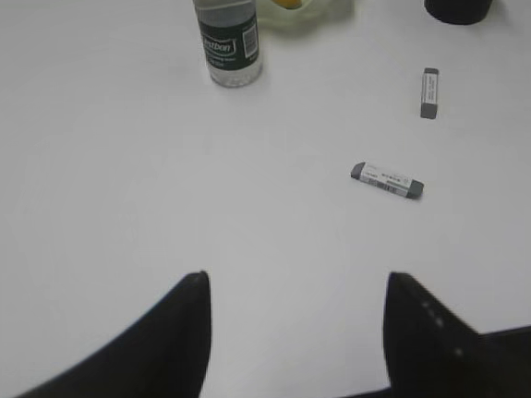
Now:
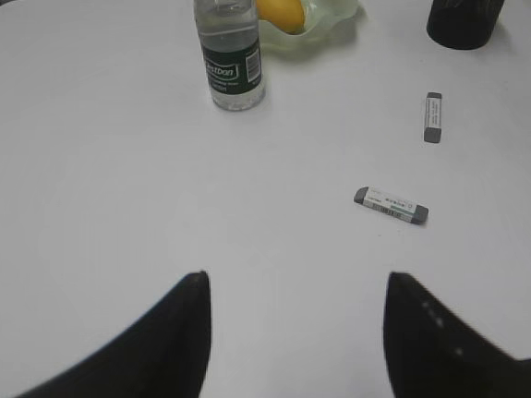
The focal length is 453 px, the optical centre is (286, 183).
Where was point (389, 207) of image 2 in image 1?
[385, 182]
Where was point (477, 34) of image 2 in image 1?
[475, 9]
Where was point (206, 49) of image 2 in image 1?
[203, 24]
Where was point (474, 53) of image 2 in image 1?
[471, 28]
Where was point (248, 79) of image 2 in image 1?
[246, 55]
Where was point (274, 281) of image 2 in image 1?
[273, 254]
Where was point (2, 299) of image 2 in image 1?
[6, 273]
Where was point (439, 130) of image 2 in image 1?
[435, 106]
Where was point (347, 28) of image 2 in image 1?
[344, 2]
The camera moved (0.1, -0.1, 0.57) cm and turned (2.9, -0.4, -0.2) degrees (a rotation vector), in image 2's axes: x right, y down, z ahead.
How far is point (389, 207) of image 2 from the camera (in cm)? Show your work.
Same point in image 1: (385, 182)
Lens distortion: small
With the camera's turn undone = (385, 182) rotated by (-2.9, 0.4, 0.2) degrees = (388, 205)
Parallax in y = 205 - 207 = -2 px, too small to triangulate
Estimated depth ≈ 40.0 cm
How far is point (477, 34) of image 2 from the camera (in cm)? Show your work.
Same point in image 1: (475, 9)
Lens distortion: small
With the camera's turn undone = (475, 9) rotated by (-2.9, 0.4, 0.2) degrees = (476, 35)
Parallax in x = 476 - 477 = -1 px, too small to triangulate
Estimated depth ≈ 53.8 cm
